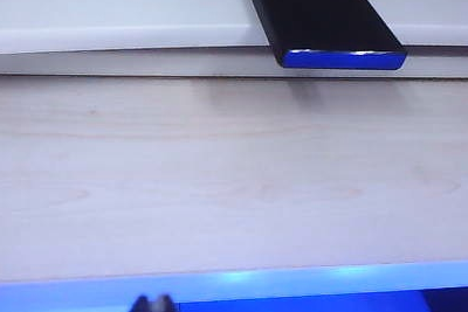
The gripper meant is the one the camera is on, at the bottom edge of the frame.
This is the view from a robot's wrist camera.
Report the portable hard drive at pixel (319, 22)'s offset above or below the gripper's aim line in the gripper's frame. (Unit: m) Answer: 0.047 m down.
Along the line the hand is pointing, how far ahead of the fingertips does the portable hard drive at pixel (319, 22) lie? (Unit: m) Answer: About 0.265 m.
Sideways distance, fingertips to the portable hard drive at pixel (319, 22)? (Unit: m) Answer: 0.080 m to the right.
